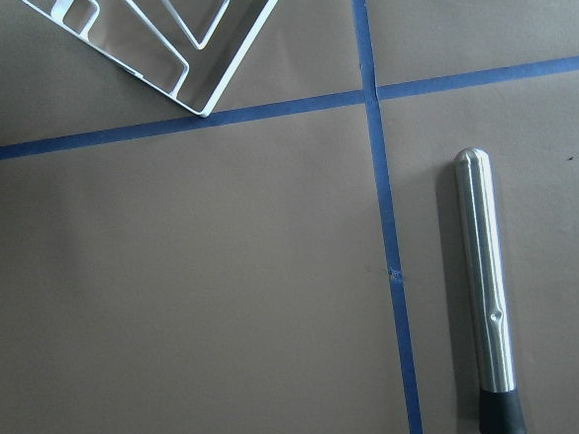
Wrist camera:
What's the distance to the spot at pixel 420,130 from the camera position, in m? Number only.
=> 0.334
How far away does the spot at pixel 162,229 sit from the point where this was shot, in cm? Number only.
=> 35.0
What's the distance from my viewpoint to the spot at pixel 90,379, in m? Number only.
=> 0.359
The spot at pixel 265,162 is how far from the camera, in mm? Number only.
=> 342
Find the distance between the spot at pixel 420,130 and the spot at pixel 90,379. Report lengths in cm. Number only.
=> 31.4
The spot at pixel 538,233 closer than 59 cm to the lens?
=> Yes
